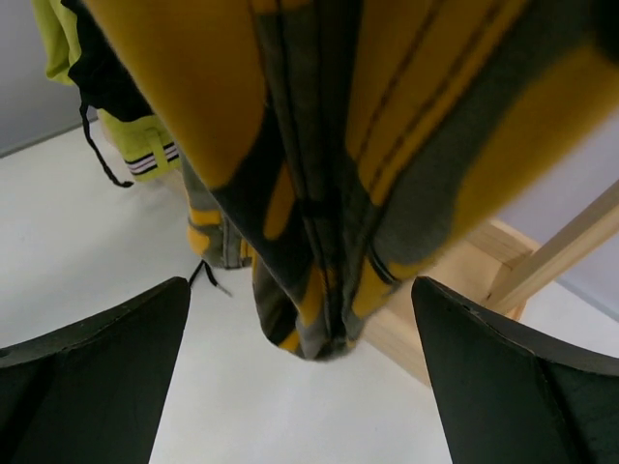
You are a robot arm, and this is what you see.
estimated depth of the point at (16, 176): 47.0 cm
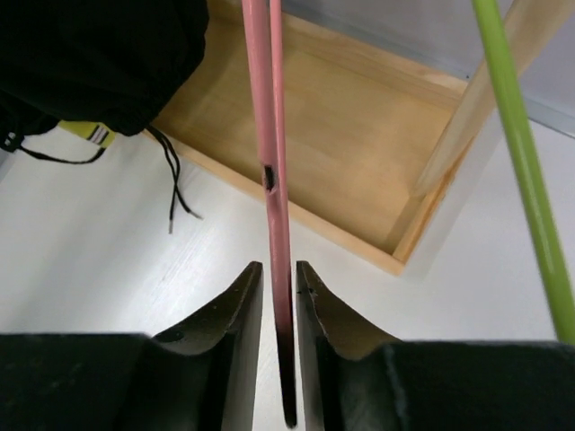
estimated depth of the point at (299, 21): 46.3 cm
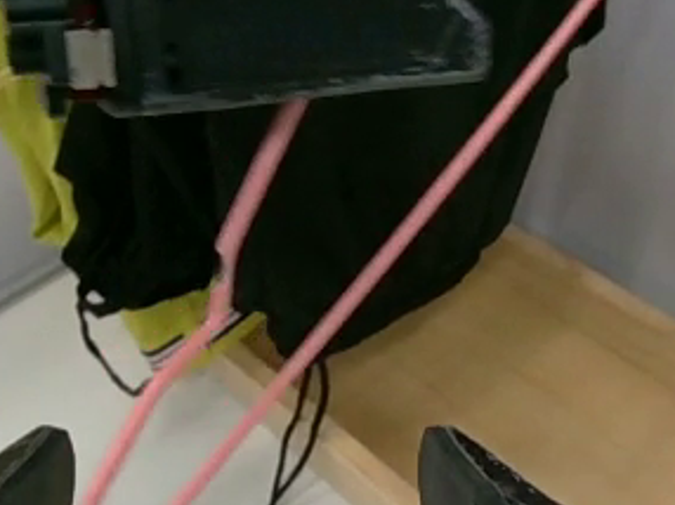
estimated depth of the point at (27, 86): 49.1 cm
